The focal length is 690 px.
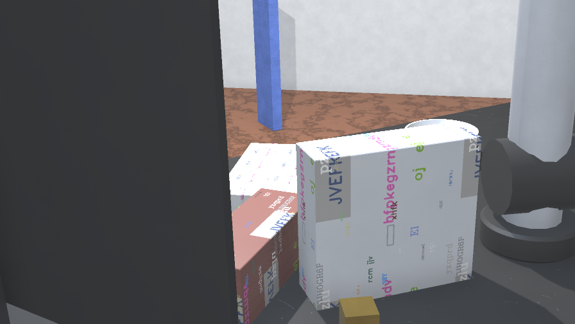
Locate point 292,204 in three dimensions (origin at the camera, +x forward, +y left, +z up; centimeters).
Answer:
(83.2, -0.7, -5.1)

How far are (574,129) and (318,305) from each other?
78.1 cm

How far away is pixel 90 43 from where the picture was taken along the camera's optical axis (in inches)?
17.49

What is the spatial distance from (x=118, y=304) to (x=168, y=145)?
152 mm

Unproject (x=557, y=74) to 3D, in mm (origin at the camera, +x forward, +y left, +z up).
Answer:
(772, -304, 98)

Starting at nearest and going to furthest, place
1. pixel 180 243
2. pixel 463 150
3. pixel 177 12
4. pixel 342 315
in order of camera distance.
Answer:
pixel 177 12
pixel 180 243
pixel 342 315
pixel 463 150

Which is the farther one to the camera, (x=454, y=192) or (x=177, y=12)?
(x=454, y=192)

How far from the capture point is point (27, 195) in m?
0.534

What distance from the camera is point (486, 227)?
0.859 metres

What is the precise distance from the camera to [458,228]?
0.770 metres

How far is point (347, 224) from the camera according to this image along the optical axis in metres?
0.722

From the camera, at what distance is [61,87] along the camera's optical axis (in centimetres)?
47.3

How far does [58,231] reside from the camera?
0.527 m

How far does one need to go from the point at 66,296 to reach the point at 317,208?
266 mm

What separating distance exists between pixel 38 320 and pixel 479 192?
0.643 metres

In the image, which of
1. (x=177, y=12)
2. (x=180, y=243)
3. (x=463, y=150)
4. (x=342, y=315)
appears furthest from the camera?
(x=463, y=150)

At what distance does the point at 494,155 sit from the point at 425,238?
0.162m

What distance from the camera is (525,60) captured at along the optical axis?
78.3 cm

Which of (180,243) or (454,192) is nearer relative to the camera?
(180,243)

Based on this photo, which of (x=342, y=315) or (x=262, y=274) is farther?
(x=262, y=274)

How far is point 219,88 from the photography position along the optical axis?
1.327 feet

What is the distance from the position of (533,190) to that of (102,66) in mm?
552

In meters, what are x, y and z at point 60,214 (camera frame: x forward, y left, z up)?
(0.520, 0.172, -0.040)
